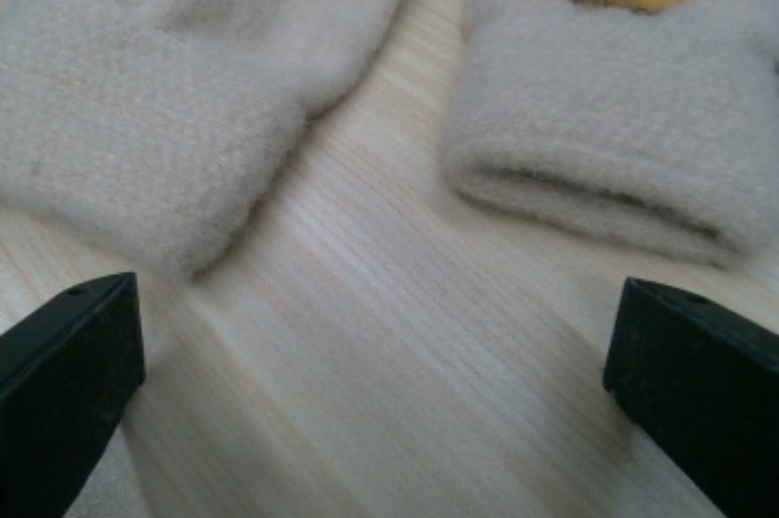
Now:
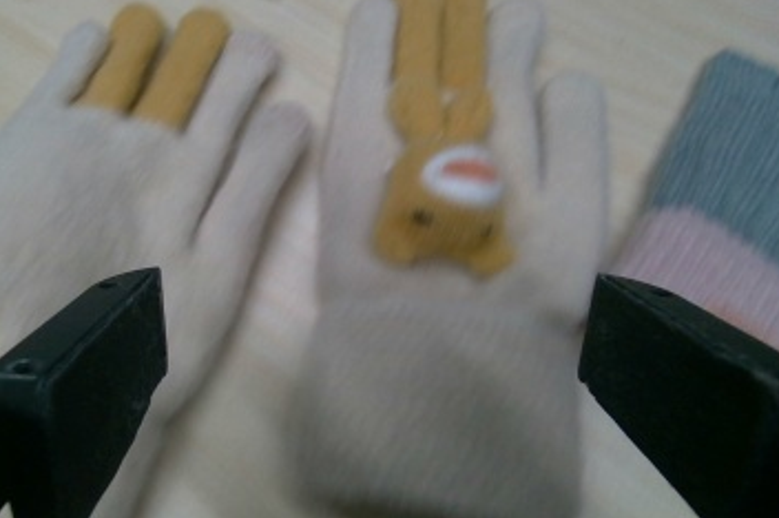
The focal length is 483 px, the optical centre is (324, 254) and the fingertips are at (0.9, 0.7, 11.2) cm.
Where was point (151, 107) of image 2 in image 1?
out of view
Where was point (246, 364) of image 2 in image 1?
[388, 89]
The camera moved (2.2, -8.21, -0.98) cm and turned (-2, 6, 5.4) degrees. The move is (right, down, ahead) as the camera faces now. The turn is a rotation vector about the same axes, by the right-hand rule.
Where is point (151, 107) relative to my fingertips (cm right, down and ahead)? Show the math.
Match in image 1: out of view, so can't triangulate
Depth by eye: about 16.4 cm
Right of the camera = (x - centre x) * depth / focal length = (151 - 324) * 16.4 / 483 = -5.9 cm
Down from the camera = (y - centre y) * depth / focal length = (107 - 254) * 16.4 / 483 = -5.0 cm
Offset = (right, down, depth) - fingertips = (-5.9, -5.0, 16.4) - (0.9, 0.7, 11.2) = (-6.8, -5.7, 5.2) cm
Between the fingers? no
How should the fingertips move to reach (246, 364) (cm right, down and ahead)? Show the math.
Match in image 1: (388, 89)
Lens distortion: small
Without the rotation = (388, 89) rotated by (2, -6, -5.4) degrees = (321, 68)
Parallax in y = 68 - 364 = -296 px
Pixels from centre = 68 - 254 = -186 px
Depth = (focal length * move down - pixels from centre * move ahead) / parallax = (483 * (-8.21) - (-186) * (-0.98)) / (-296) = (-3965.43 - 182.28) / (-296) = -4147.71 / (-296) = 14.0 cm
Right of the camera = (x - centre x) * depth / focal length = (246 - 324) * 14.0 / 483 = -2.3 cm
Down from the camera = (y - centre y) * depth / focal length = (364 - 254) * 14.0 / 483 = 3.2 cm
Offset = (right, down, depth) - fingertips = (-2.3, 3.2, 14.0) - (0.9, 0.7, 11.2) = (-3.2, 2.5, 2.8) cm
Between the fingers? no
